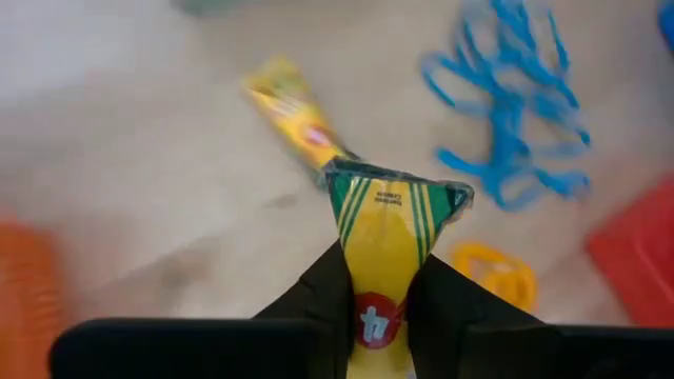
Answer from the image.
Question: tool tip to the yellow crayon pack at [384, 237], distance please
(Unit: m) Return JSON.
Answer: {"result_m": 0.036}

